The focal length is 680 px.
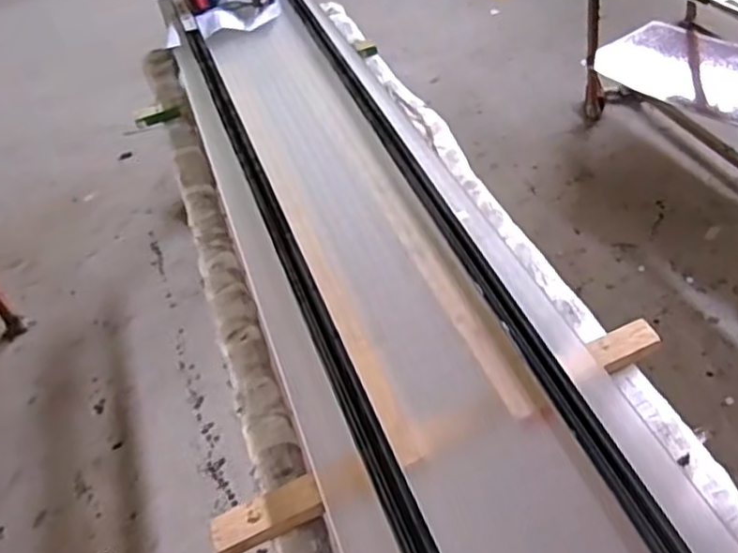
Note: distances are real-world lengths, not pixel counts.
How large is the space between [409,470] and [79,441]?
5.233 ft

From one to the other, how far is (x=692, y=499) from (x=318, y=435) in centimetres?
46.5

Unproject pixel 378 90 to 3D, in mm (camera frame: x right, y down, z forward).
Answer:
(24, -408, 1475)

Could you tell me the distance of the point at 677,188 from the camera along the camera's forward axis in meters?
2.320

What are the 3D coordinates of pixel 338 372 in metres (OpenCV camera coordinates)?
(-0.033, 0.127, 0.971)

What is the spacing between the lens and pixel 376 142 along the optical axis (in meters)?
1.345

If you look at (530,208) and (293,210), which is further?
(530,208)

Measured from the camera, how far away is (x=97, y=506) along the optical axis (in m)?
2.010

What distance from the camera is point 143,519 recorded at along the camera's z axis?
1.957m

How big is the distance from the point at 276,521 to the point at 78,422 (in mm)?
1495

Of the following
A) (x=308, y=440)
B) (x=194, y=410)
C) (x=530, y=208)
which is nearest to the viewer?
(x=308, y=440)

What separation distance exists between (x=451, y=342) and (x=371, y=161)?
1.536 feet

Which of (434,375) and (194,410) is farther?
(194,410)

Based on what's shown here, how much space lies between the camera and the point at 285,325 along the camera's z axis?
1076 mm

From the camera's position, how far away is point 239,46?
176.4cm

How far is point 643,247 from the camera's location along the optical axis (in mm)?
2160

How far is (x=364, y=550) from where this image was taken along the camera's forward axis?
2.655 feet

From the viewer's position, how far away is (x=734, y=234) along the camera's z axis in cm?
208.2

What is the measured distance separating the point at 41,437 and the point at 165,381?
0.344 metres

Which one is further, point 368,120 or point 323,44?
point 323,44

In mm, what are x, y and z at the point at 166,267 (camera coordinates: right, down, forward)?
(-694, -46, 2635)

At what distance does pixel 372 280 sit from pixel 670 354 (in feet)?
3.737

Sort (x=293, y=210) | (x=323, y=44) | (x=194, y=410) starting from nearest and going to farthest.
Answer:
(x=293, y=210)
(x=323, y=44)
(x=194, y=410)
